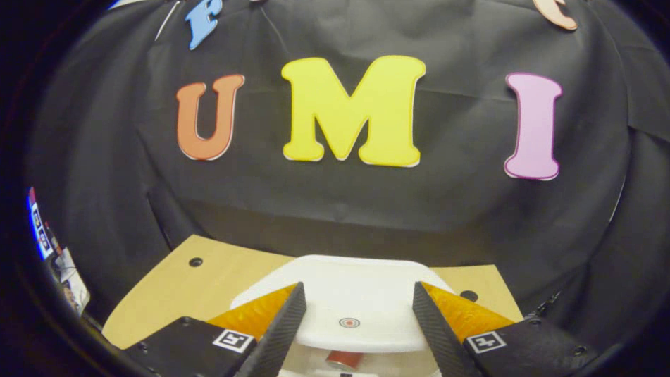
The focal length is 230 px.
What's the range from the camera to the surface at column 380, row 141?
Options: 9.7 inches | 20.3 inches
20.3 inches
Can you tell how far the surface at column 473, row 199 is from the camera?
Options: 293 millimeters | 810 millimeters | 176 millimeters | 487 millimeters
487 millimeters
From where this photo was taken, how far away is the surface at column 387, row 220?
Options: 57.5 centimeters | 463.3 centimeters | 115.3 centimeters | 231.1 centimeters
57.5 centimeters
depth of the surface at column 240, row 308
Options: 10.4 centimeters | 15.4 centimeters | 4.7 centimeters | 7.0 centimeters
10.4 centimeters
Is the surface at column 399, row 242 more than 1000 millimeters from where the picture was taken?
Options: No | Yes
No
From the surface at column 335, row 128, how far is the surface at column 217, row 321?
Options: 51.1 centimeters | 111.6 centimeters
51.1 centimeters
